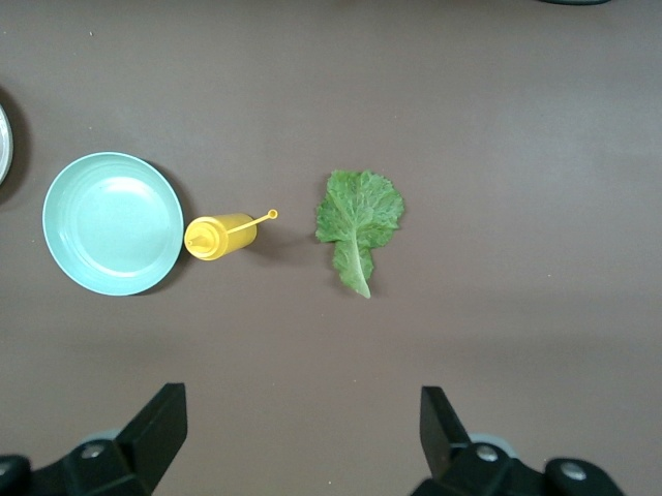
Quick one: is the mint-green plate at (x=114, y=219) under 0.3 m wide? yes
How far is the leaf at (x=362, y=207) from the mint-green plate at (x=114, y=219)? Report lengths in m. Straight line: 0.352 m.
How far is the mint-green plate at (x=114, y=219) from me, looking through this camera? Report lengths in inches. About 22.3 in from the camera.
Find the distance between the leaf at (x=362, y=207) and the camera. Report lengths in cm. Depth: 54.0 cm.
